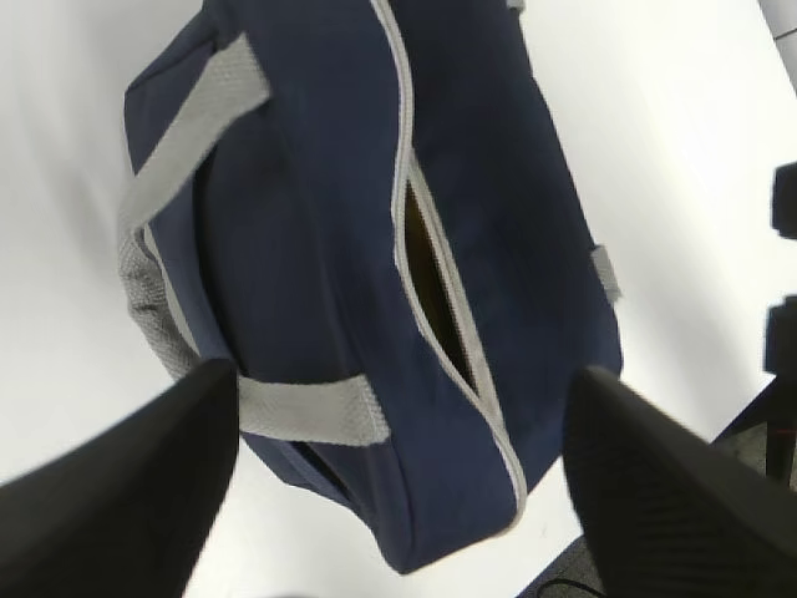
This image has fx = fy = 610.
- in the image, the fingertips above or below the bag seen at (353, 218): below
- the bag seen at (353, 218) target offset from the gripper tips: left by 15 mm, up by 28 mm, forward by 60 mm
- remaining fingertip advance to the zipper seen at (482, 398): 70 mm
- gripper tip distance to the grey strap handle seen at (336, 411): 54 mm
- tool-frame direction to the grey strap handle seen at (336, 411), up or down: down
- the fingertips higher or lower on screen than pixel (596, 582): higher
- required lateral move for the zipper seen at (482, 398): right
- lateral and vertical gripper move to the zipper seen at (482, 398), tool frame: right by 24 mm, down by 34 mm
